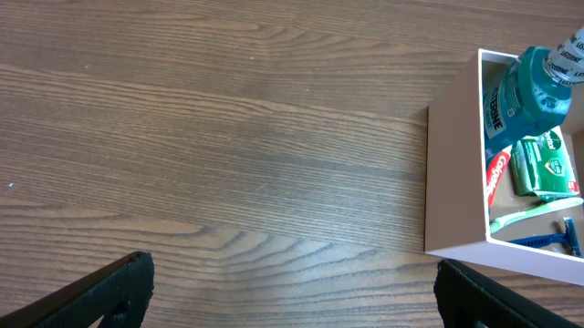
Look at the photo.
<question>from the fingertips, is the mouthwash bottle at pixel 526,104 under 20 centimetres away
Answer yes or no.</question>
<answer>no</answer>
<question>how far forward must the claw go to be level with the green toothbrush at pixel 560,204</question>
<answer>In the gripper's forward direction, the gap from the tips to the green toothbrush at pixel 560,204 measures 21 centimetres.</answer>
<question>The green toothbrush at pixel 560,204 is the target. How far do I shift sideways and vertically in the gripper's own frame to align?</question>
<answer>The alignment correction needed for the green toothbrush at pixel 560,204 in the end effector's frame is 31 centimetres right and 12 centimetres down.</answer>
